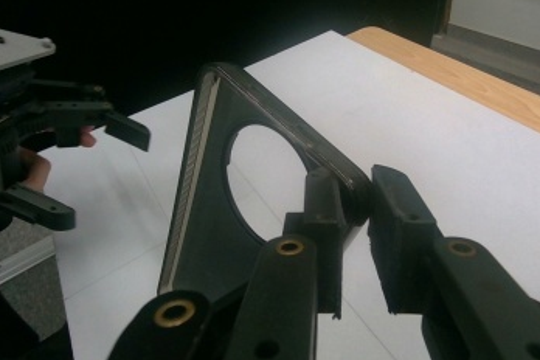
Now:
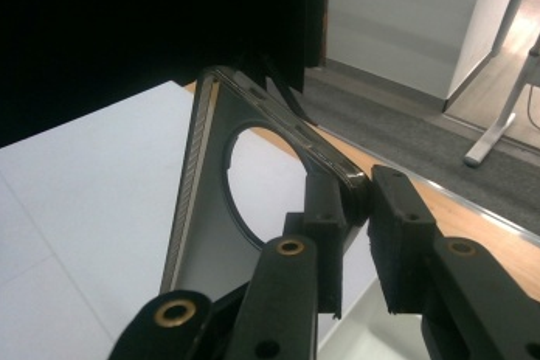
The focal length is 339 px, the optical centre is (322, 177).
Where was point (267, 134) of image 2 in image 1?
[446, 85]
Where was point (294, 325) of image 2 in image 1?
on the gripper
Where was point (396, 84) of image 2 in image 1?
[534, 51]
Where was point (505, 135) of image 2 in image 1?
out of view
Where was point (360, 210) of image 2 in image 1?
on the gripper
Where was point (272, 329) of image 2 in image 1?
on the gripper
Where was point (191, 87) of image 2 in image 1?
[353, 37]
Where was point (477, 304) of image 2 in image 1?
on the gripper
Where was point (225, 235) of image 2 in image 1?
moved
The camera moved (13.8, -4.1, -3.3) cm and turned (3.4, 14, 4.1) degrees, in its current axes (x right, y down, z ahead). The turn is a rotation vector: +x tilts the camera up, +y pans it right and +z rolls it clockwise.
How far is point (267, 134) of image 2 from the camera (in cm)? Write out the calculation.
Same point in image 1: (446, 85)
Lens distortion: small
With the camera's turn undone = (446, 85) rotated by (-3.4, -14, -4.1) degrees = (352, 105)
Shift in x = 352 − 267 = 85 px
Pixels from centre = 352 − 322 = 30 px
Depth = (focal length × move right − pixels from centre × move ahead) ÷ shift = (339 × 13.8 − 30 × (-3.3)) ÷ 85 = (4678.2 − (-99)) ÷ 85 = 4777.2 ÷ 85 = 56.2 cm
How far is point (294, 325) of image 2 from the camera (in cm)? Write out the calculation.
Same point in image 1: it moves with the camera, so can't triangulate
Depth ≈ 5.2 cm
